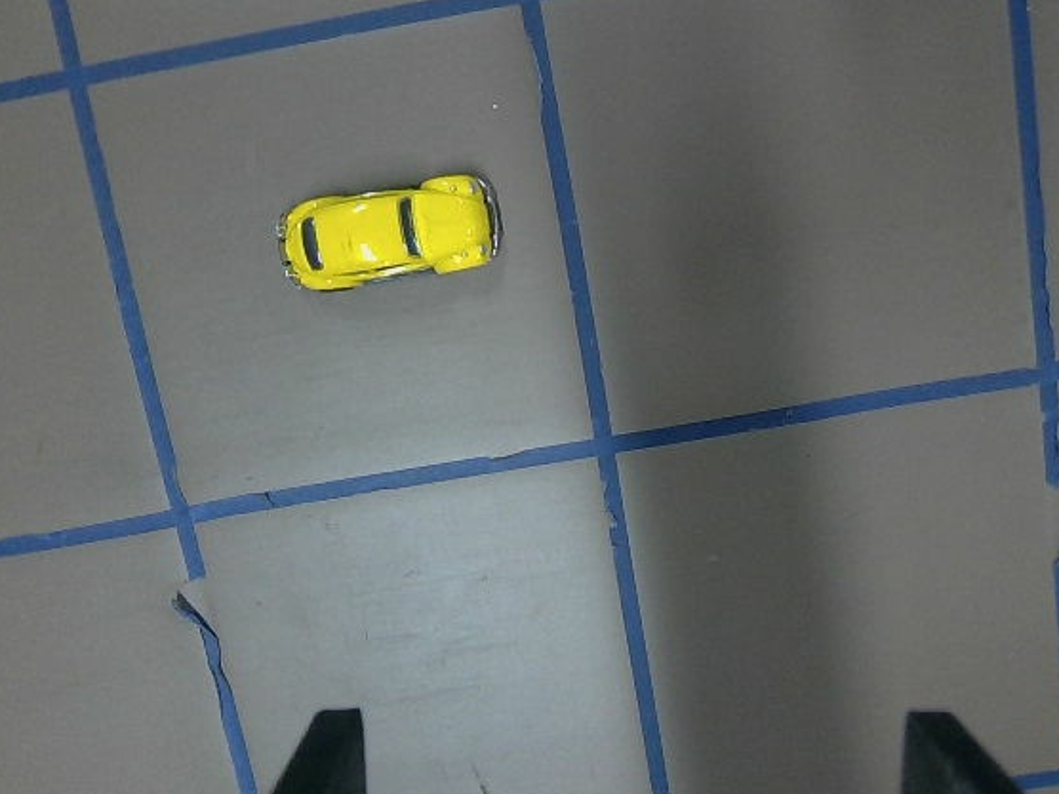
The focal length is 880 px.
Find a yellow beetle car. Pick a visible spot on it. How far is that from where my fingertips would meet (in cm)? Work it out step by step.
Where the fingertips would meet: pixel (627, 730), depth ≈ 16.0 cm
Yellow beetle car: pixel (339, 240), depth ≈ 44.3 cm
Ahead = object depth − fingertip depth = 44.3 − 16.0 = 28.3 cm
Right of the fingertips ≈ -12.4 cm
Down from the fingertips ≈ -14.3 cm
Total distance = √(ahead² + right² + down²) = √(28.3² + (-12.4)² + (-14.3)²) = 34.0 cm
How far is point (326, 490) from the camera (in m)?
0.495
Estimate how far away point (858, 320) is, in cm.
47.3
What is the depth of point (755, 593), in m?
0.500
